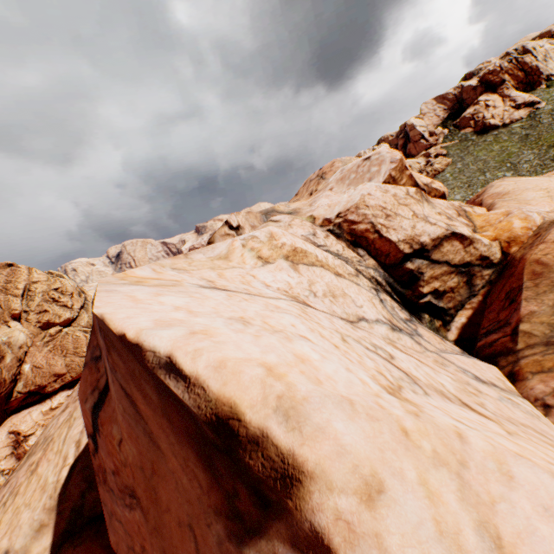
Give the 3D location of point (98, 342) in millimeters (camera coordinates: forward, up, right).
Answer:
(5504, -1299, -3552)

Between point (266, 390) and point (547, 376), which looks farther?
point (547, 376)

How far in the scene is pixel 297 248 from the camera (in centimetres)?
1034

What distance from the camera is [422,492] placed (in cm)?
231

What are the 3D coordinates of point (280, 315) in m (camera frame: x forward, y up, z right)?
(5.02, -0.70, 0.05)

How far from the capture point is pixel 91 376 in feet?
17.7

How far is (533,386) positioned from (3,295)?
222 ft

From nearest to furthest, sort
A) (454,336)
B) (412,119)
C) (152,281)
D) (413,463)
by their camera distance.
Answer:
1. (413,463)
2. (152,281)
3. (454,336)
4. (412,119)

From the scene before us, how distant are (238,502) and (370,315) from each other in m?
7.82

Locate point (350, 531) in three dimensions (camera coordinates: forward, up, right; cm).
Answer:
(197, -182, 52)

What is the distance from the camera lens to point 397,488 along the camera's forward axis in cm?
223

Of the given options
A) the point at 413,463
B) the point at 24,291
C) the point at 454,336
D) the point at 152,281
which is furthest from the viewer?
the point at 24,291

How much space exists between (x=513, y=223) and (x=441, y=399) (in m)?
14.1

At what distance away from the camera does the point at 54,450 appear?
9.78 m

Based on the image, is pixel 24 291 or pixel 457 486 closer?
pixel 457 486

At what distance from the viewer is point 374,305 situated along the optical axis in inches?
422

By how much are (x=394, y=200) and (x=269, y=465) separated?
15.1 meters

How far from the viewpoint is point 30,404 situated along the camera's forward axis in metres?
49.2

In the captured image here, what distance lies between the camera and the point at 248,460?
2.23m

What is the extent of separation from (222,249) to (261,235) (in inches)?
64.0

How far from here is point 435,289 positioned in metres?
13.9

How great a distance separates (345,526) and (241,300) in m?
3.85
